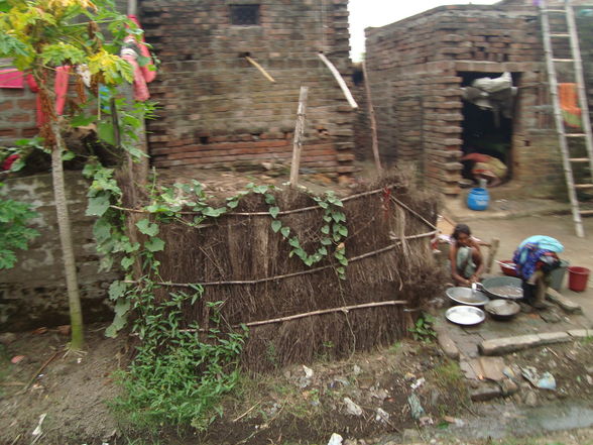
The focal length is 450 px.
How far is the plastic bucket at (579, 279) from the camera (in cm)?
502.7
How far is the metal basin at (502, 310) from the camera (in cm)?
440.2
